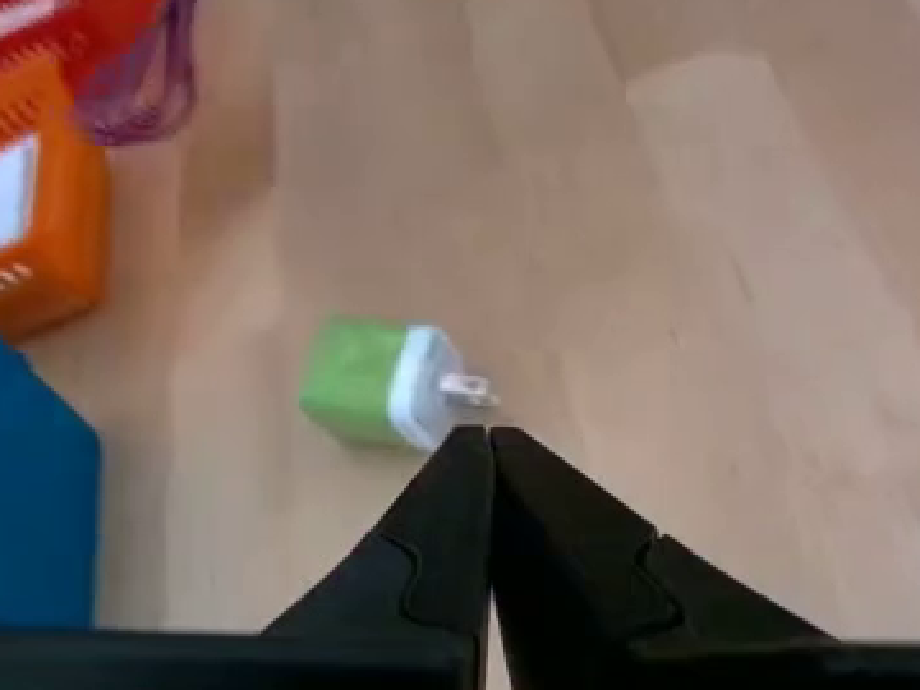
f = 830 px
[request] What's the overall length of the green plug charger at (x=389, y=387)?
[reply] I'd say 5.7 centimetres.
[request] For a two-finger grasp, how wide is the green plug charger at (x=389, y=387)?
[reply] Around 3.5 centimetres, I'd say.
